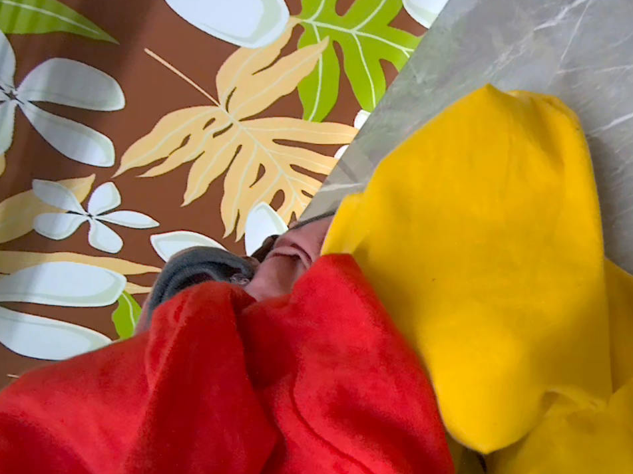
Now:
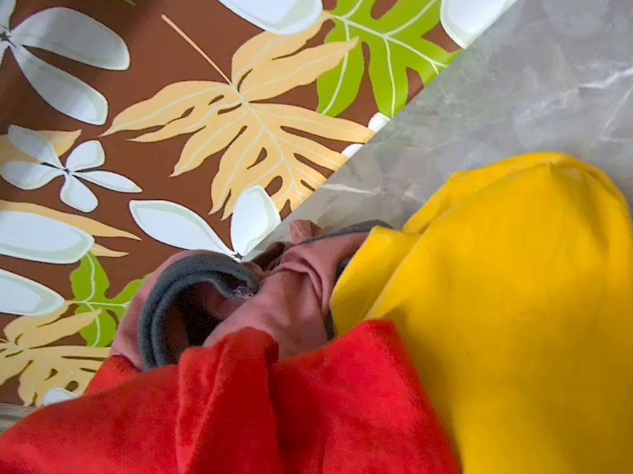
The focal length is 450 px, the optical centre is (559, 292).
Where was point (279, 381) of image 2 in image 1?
[248, 322]
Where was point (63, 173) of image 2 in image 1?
[87, 218]
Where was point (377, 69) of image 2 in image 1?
[352, 66]
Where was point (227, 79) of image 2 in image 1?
[215, 101]
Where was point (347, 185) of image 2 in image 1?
[341, 183]
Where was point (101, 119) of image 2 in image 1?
[110, 160]
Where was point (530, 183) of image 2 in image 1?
[470, 106]
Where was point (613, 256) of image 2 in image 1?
[566, 167]
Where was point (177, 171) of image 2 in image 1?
[187, 200]
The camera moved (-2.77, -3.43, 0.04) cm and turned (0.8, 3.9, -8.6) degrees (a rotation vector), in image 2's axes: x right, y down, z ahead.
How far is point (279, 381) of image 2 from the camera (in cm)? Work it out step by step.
In image 1: (248, 322)
Lens distortion: small
Corrected for the turn = (248, 322) rotated by (-0.8, -3.9, 8.6) degrees = (199, 278)
Parallax in y = 278 − 381 = -103 px
Pixels from centre = 278 − 292 = -14 px
Depth = (focal length × move down − pixels from centre × move ahead) ÷ parallax = (450 × (-3.43) − (-14) × 0.04) ÷ (-103) = (-1543.5 − (-0.56)) ÷ (-103) = -1542.94 ÷ (-103) = 15.0 cm
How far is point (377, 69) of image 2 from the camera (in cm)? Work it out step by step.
In image 1: (352, 66)
Lens distortion: small, but non-square pixels can throw off triangulation
Depth ≈ 45.6 cm
